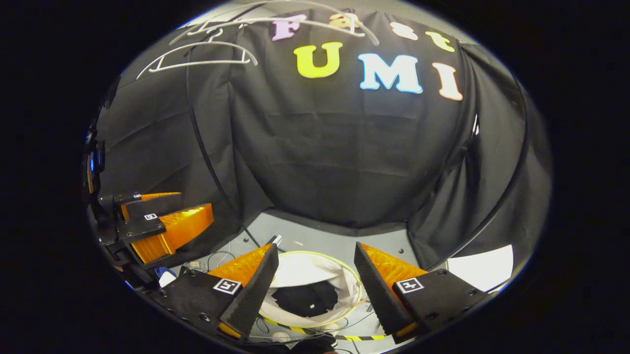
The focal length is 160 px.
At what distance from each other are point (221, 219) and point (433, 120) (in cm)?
147.4

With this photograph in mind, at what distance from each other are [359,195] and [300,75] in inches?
34.89

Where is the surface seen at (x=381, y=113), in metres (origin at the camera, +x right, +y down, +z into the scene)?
(0.330, -0.391, 0.690)

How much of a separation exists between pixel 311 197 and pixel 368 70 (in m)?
0.950

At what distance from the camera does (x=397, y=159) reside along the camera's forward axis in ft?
2.563

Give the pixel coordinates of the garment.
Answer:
[305,300]

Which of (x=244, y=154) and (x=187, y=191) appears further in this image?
(x=244, y=154)

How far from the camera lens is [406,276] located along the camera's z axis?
74 mm

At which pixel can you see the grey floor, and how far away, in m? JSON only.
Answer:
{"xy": [334, 239], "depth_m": 1.045}

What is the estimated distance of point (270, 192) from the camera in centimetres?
111.2

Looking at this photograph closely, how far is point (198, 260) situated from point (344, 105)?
4.871 feet

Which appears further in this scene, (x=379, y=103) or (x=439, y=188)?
(x=439, y=188)

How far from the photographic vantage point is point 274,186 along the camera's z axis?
3.464ft

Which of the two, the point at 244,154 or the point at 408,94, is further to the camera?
the point at 244,154

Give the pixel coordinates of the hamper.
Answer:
(305,270)

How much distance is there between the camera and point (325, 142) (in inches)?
33.10

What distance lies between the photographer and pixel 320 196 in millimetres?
1024

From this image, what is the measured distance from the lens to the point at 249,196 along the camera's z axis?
1.088 meters

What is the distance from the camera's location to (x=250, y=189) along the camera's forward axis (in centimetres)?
107.3

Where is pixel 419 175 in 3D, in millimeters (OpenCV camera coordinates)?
(607, -37, 788)
